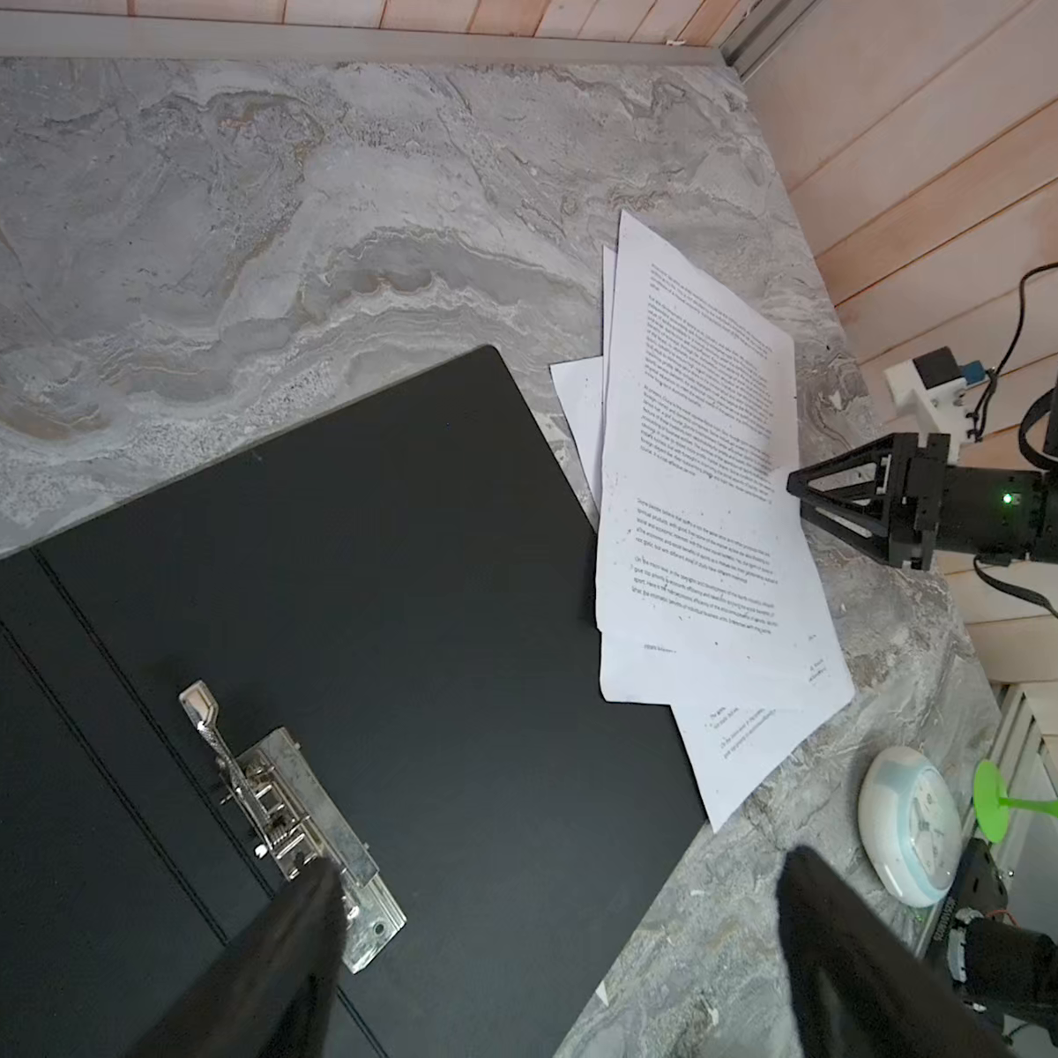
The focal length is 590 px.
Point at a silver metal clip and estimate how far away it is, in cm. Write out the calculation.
Position in the image: (280, 795)
Edge pixels: (258, 839), (327, 793)
Size in pixels = √((327 − 258)² + (839 − 793)²) = 83 px
Actual size ≈ 3.4 cm
Distance from the camera = focal length × actual size ÷ size in pixels = 590 × 3.4 ÷ 83 = 24.2 cm
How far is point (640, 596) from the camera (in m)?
0.38
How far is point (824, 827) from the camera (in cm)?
44.9
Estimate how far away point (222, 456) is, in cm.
26.0
